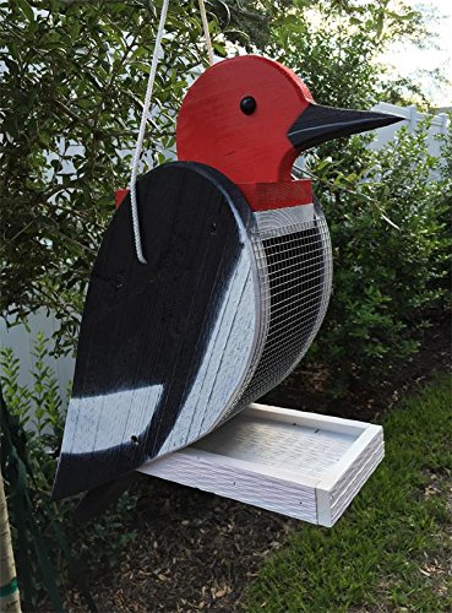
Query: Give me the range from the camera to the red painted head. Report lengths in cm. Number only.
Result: 70.5
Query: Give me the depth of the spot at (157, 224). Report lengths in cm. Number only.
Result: 72.3
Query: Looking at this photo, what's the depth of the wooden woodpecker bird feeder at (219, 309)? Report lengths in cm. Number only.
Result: 69.9
